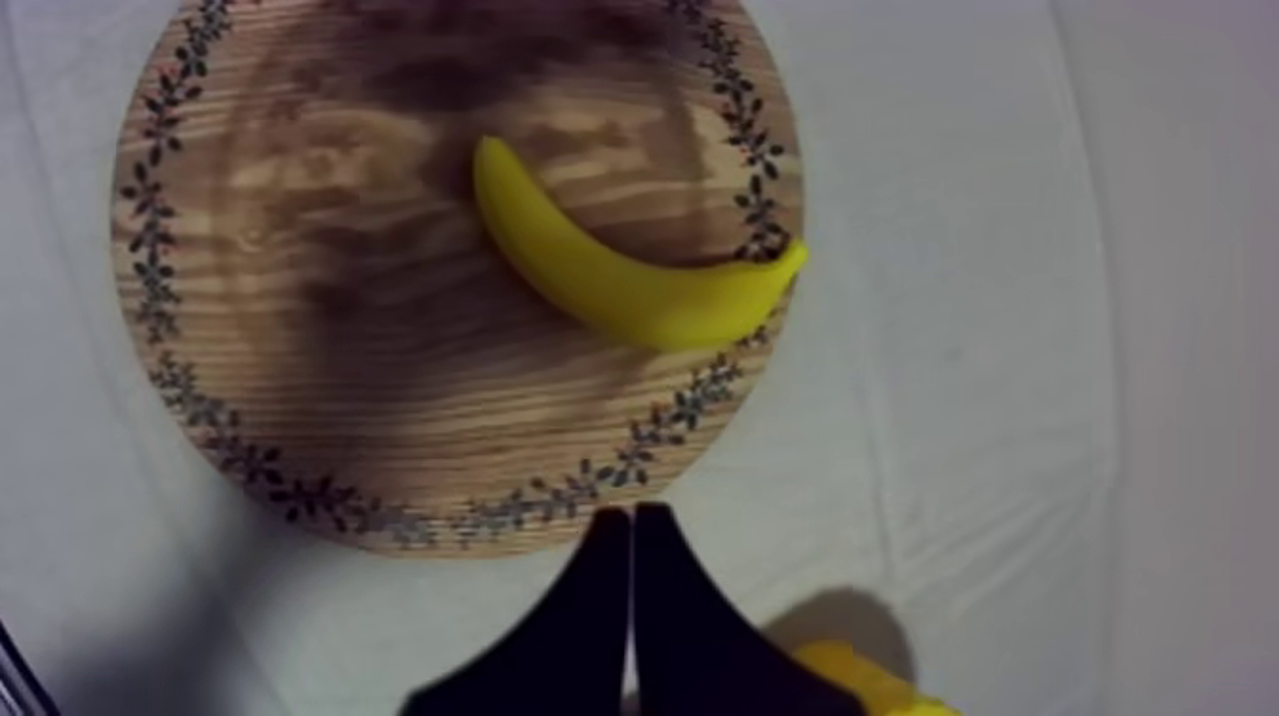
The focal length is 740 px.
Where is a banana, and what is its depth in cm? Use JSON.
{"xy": [619, 267], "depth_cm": 28.3}
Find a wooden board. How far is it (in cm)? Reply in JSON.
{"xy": [284, 286], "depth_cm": 27.4}
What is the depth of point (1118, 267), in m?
0.41
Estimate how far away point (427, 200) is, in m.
0.29
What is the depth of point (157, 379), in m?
0.26
